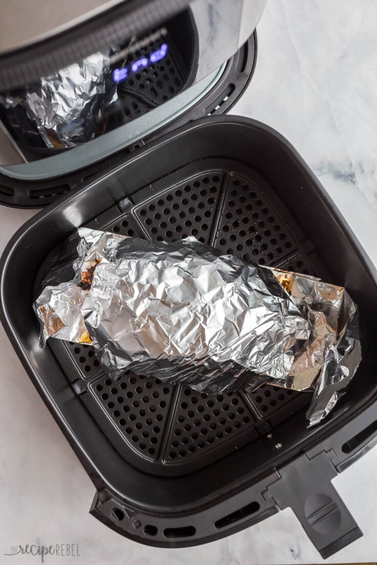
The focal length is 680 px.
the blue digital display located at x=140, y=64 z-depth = 391 millimetres
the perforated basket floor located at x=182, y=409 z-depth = 497 millimetres
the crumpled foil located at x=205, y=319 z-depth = 465 millimetres
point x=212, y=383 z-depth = 481 millimetres
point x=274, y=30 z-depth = 535 millimetres
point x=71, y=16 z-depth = 336 millimetres
